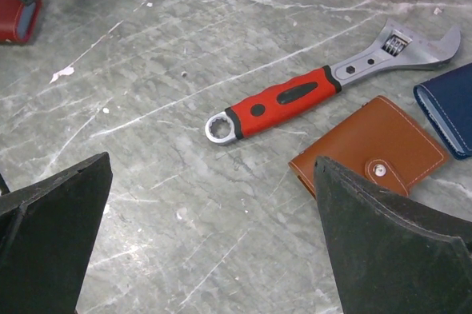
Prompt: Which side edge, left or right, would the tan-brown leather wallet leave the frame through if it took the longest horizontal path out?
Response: Left

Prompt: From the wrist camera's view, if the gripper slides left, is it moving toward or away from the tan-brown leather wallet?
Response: Away from

